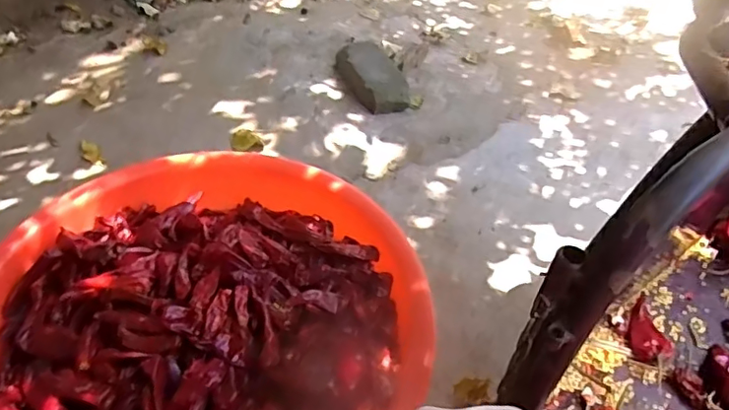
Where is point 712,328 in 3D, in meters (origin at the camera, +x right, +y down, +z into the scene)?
(0.304, 0.108, 0.480)

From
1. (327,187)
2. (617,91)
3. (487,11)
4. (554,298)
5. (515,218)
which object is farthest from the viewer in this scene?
(487,11)

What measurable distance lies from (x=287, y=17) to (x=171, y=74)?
0.405 metres

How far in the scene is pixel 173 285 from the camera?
712 millimetres

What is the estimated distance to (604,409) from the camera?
0.417m

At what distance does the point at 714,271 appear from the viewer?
0.525 m

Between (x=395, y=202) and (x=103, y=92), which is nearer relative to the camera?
(x=395, y=202)

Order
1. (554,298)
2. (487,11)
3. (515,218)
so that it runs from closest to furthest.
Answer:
(554,298) < (515,218) < (487,11)

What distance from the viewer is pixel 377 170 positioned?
46.01 inches

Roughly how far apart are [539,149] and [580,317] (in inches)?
40.03

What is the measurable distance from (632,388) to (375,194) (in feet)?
2.434

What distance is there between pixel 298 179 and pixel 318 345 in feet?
0.942

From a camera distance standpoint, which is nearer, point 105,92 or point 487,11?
point 105,92

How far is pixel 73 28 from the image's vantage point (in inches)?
54.98

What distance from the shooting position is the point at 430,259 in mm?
1026

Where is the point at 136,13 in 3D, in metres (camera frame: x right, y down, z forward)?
(-0.615, -0.517, 1.483)

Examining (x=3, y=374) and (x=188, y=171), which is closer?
(x=3, y=374)

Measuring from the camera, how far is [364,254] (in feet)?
2.550

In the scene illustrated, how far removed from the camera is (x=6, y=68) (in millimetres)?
1293

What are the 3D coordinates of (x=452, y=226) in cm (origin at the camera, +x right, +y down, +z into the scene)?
(17.5, 4.2, 108.9)

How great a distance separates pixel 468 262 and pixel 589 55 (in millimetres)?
882

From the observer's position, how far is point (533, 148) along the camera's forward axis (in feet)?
4.215

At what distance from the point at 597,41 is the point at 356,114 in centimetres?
82.3
